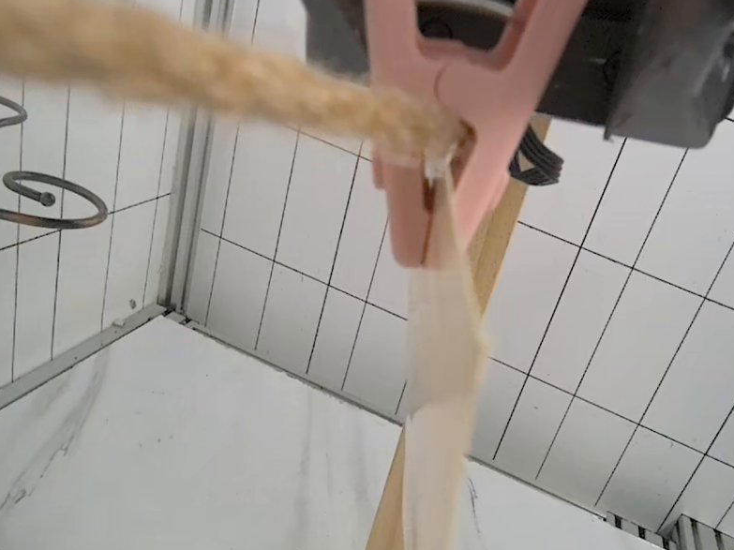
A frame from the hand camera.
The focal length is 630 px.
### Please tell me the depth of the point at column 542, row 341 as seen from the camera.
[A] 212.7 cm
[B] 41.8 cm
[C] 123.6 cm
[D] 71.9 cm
[D]

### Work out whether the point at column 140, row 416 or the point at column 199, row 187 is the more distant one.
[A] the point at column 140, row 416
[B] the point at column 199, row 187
[B]

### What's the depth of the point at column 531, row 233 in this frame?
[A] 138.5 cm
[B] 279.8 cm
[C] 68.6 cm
[C]

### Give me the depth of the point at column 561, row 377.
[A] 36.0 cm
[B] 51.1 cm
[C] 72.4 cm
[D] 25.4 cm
[C]

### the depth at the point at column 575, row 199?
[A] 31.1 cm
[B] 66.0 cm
[B]

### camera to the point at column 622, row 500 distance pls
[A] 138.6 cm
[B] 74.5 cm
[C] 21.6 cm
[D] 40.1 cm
[B]

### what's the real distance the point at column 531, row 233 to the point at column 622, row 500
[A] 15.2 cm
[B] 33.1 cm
[B]

